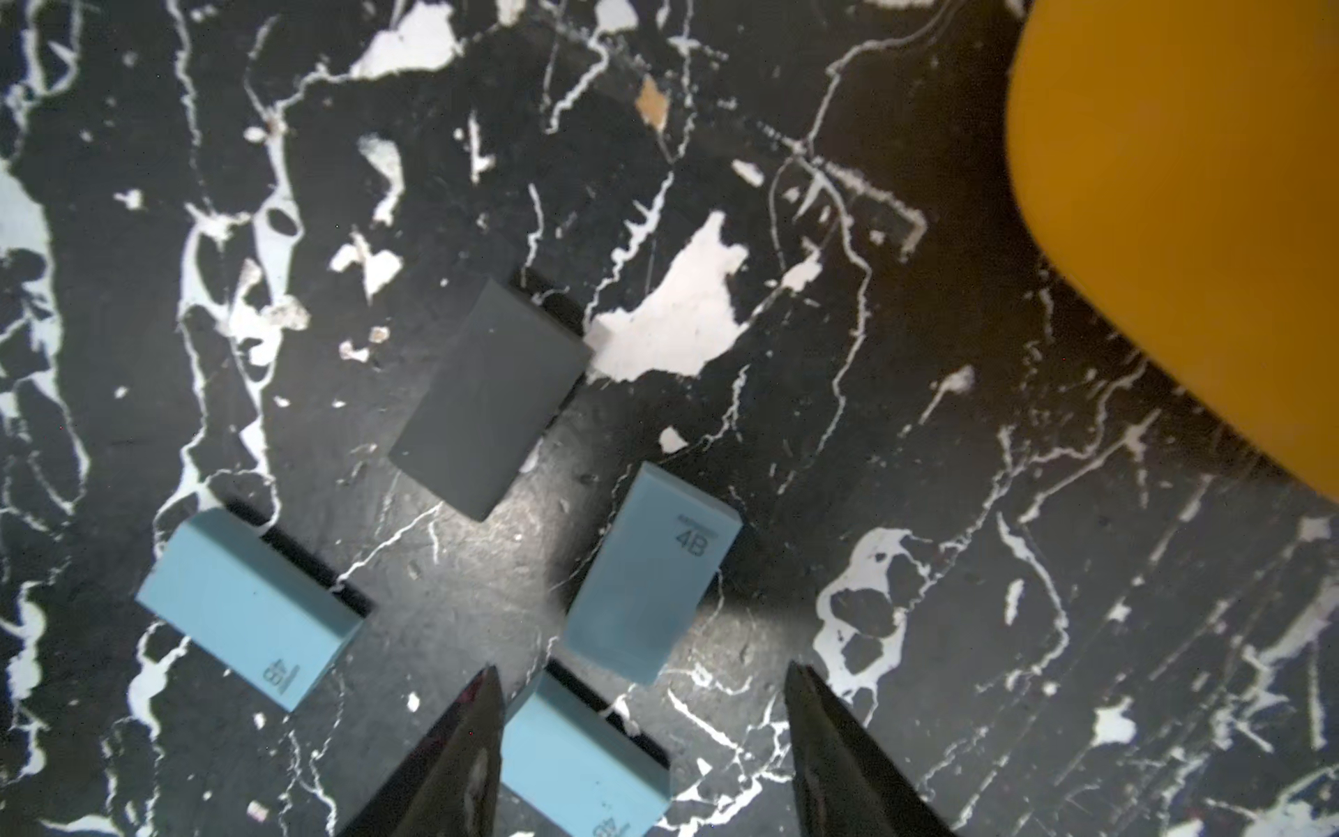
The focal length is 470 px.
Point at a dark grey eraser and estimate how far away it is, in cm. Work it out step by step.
Location: (513, 364)
Endpoints: (430, 490), (544, 312)
Size in the image = √((544 - 430)² + (490 - 312)²) = 211 px
Actual size ≈ 4.4 cm
Depth = focal length × actual size / size in the image = 470 × 4.4 / 211 = 9.8 cm
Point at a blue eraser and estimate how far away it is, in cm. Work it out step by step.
Location: (225, 588)
Endpoints: (167, 544), (329, 665)
Size in the image = √((329 - 167)² + (665 - 544)²) = 202 px
Actual size ≈ 4.4 cm
Depth = focal length × actual size / size in the image = 470 × 4.4 / 202 = 10.2 cm
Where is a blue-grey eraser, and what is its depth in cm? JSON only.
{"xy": [574, 765], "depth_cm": 11.5}
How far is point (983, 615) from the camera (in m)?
0.115
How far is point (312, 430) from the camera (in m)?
0.111
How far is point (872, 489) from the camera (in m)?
0.109
